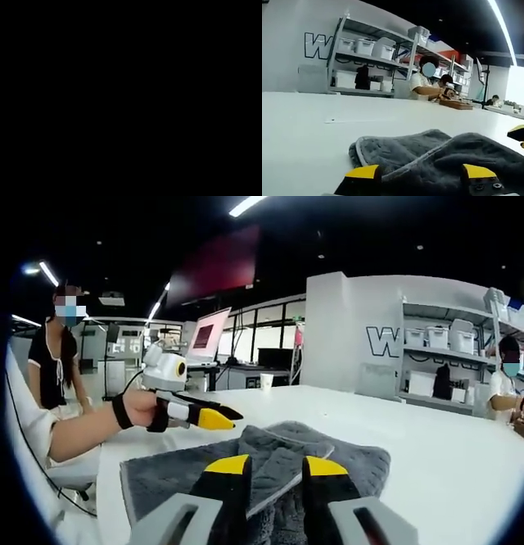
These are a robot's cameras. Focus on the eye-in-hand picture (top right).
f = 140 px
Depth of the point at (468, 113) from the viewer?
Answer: 0.99 m, roughly.
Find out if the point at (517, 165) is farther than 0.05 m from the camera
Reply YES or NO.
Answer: YES.
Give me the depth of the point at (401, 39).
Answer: Looks like 2.59 m.
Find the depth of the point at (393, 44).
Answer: That's 2.36 m.
